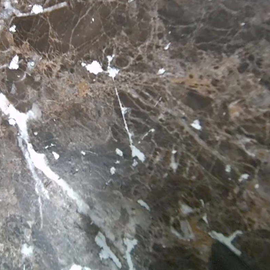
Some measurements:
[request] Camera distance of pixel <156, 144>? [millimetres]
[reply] 131 mm
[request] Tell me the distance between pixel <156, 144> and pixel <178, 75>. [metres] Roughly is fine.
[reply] 0.04 m
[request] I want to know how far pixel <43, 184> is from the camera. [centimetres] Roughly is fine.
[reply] 14 cm
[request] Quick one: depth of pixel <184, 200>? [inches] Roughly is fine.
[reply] 5 in
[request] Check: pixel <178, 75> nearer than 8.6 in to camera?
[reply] yep
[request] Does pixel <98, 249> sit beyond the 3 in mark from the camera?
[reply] yep
